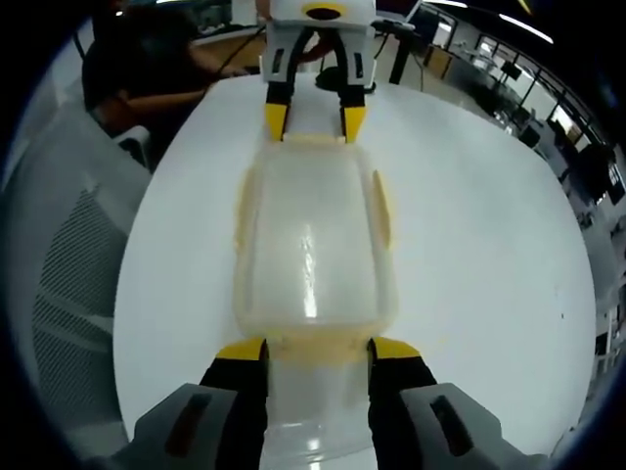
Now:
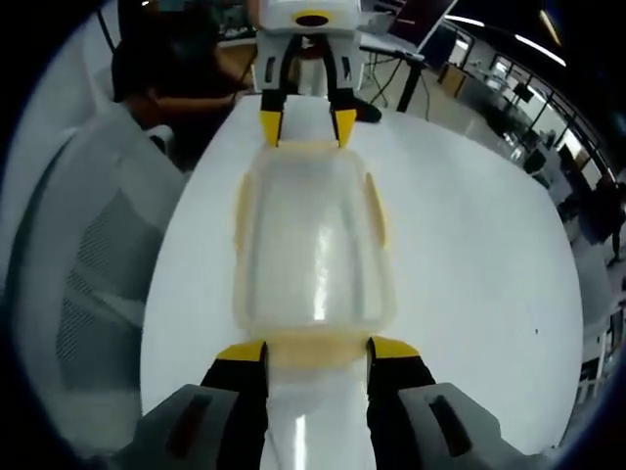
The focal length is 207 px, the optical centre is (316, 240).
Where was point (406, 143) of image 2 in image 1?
[406, 113]
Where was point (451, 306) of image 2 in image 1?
[485, 303]
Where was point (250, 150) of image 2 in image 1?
[222, 132]
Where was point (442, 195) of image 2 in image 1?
[456, 168]
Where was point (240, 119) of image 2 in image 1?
[212, 103]
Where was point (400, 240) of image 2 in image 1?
[420, 225]
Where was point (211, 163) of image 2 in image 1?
[177, 153]
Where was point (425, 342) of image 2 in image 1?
[460, 353]
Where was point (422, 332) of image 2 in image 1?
[456, 341]
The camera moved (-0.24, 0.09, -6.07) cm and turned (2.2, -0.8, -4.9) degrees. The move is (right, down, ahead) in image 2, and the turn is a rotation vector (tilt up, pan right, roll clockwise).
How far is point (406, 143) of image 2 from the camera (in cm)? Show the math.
Match in image 1: (406, 113)
Lens distortion: too large to triangulate
Depth ≈ 32.9 cm
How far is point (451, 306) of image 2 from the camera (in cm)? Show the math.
Match in image 1: (485, 303)
Lens distortion: too large to triangulate
Depth ≈ 19.7 cm
